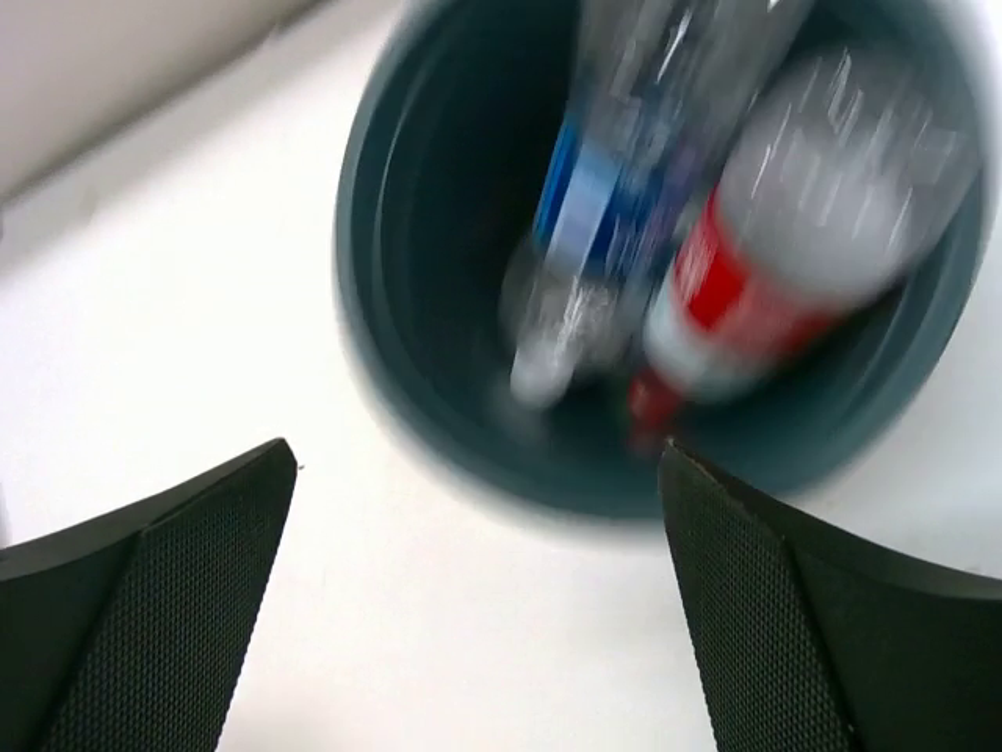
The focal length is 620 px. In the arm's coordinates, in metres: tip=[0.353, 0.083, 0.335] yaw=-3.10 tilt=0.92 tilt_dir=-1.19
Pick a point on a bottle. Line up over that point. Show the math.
Bottle: pixel (850, 171)
Where the gripper would land: (628, 405)
Gap right in the image ≈ 0.087 m
Gap up in the image ≈ 0.079 m
Image right, in the arm's axes = (cos(yaw), sin(yaw)) = (cos(-3.10), sin(-3.10)) = (-0.999, -0.042)
Image up, in the arm's axes = (-sin(yaw), cos(yaw)) = (0.042, -0.999)
Move = gap right × image right + gap up × image up = 0.087 × (-0.999, -0.042) + 0.079 × (0.042, -0.999) = (-0.084, -0.083) m
Target = tip + move = (0.353, 0.083) + (-0.084, -0.083) = (0.269, 0.000) m
Distance to move = √((-0.084)² + (-0.083)²) = 0.118 m
Lined up before moving (within 0.02 m)? 0.118 ≥ 0.02, so no
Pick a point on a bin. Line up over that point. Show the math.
Bin: pixel (457, 121)
Where the gripper would land: (628, 405)
Gap right in the image ≈ -0.059 m
Gap up in the image ≈ 0.125 m
Image right, in the arm's axes = (cos(yaw), sin(yaw)) = (cos(-3.10), sin(-3.10)) = (-0.999, -0.042)
Image up, in the arm's axes = (-sin(yaw), cos(yaw)) = (0.042, -0.999)
Move = gap right × image right + gap up × image up = -0.059 × (-0.999, -0.042) + 0.125 × (0.042, -0.999) = (0.064, -0.122) m
Target = tip + move = (0.353, 0.083) + (0.064, -0.122) = (0.417, -0.039) m
Distance to move = √(0.064² + (-0.122)²) = 0.138 m
Lined up before moving (within 0.02 m)? 0.138 ≥ 0.02, so no
